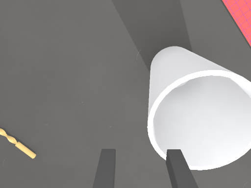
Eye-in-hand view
Range to the cup at (198, 109)? Tell me briefly.
Answer:
19.0 centimeters from the camera.
depth from camera for the surface at (66, 48)
Answer in a sentence.
Answer:
Its depth is about 22.6 centimeters.
Which is the closer of the two, the surface at (20, 29) or the surface at (203, 118)? Answer in a sentence.
Answer:
The surface at (203, 118) is closest.
Which is farther away in this picture, the surface at (153, 131) or the surface at (4, 27)? Answer in a sentence.
Answer:
The surface at (4, 27) sits farther back.
Can you tell how far the surface at (184, 174) is from the camera? Answer in a sentence.
Answer:
The camera is 10.4 centimeters from the surface at (184, 174).
From the camera, how far is the surface at (29, 28)? Answer in a sentence.
Answer:
The camera is 21.9 centimeters from the surface at (29, 28).
